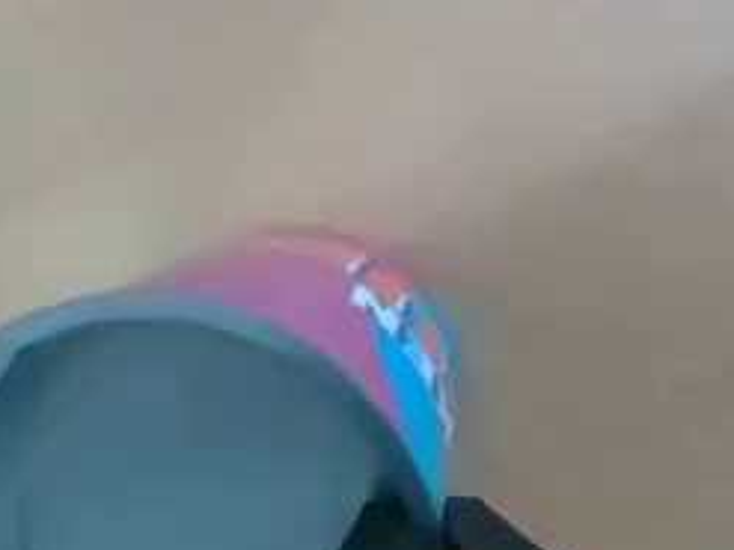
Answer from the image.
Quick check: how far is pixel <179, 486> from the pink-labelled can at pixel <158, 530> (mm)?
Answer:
7
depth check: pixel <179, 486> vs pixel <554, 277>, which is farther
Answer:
pixel <554, 277>
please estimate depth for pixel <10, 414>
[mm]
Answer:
112
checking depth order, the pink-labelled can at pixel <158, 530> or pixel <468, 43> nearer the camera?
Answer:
pink-labelled can at pixel <158, 530>
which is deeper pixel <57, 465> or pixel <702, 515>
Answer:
pixel <702, 515>
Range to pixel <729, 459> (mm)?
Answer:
182
